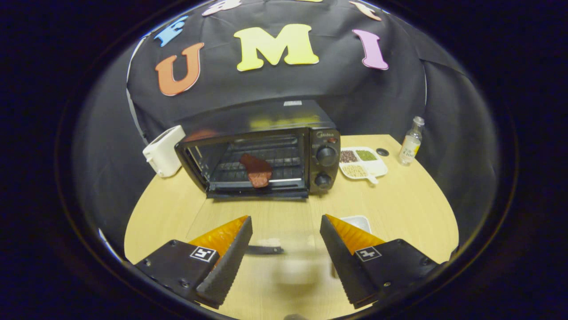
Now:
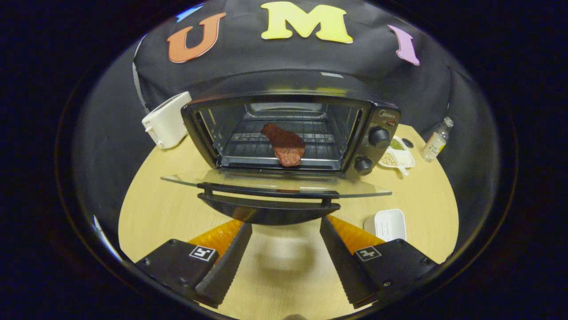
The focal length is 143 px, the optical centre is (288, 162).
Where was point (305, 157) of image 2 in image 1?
[275, 178]
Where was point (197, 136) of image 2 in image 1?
[188, 167]
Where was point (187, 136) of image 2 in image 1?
[182, 166]
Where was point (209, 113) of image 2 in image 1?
[196, 149]
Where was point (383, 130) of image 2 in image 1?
[327, 148]
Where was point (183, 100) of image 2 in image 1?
[176, 134]
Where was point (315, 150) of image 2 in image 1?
[283, 172]
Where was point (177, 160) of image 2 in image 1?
[175, 187]
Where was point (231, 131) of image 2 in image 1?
[216, 162]
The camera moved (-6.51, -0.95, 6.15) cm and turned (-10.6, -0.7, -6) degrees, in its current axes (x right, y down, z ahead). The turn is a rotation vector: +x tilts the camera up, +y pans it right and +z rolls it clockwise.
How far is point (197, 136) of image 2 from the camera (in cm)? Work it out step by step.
In image 1: (188, 167)
Lens distortion: too large to triangulate
Depth: about 21.7 cm
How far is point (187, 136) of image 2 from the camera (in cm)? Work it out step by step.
In image 1: (182, 166)
Lens distortion: too large to triangulate
Depth: about 44.6 cm
